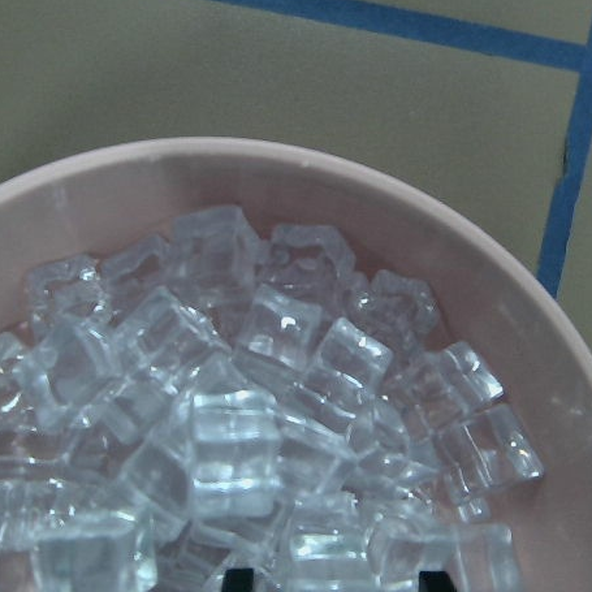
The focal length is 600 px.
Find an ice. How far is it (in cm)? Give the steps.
Pixel: (65, 286)
Opposite edges: (29, 304), (101, 286)
Apparent size = √((101 − 29)² + (304 − 286)²) = 74 px
Actual size ≈ 2.1 cm
Depth = focal length × actual size / apparent size = 600 × 2.1 / 74 = 17.0 cm
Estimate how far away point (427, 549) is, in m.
0.174
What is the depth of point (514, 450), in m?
0.177
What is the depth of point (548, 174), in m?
0.227
